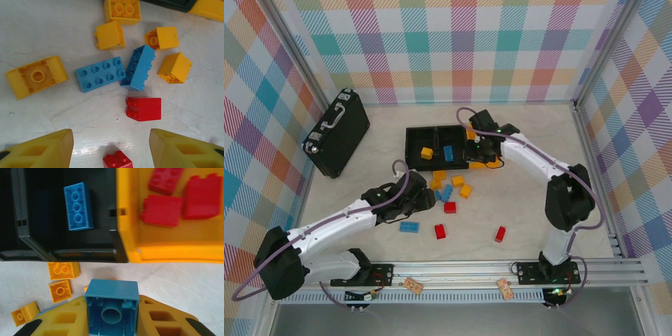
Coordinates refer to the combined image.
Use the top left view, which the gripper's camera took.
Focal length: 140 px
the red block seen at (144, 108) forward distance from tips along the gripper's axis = 8.6 cm
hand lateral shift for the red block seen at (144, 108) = 4.6 cm right
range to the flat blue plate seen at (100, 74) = 17.8 cm
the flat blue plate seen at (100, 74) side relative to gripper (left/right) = left
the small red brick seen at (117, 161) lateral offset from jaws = 0.9 cm right
